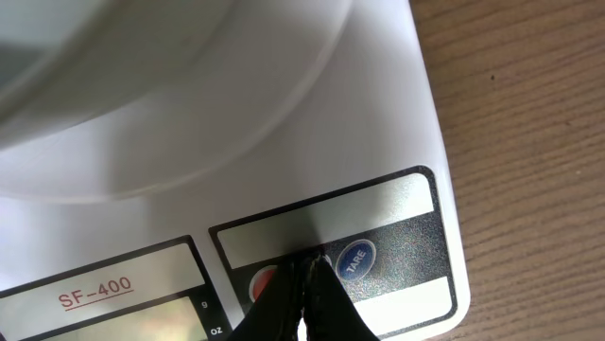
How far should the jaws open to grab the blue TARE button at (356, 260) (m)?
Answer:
0.011 m.
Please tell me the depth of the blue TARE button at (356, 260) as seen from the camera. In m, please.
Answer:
0.095 m.
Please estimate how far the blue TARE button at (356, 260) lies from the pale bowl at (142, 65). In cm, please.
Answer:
8.2 cm.
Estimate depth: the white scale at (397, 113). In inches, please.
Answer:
3.4 in.
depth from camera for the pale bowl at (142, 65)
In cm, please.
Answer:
8.0 cm.
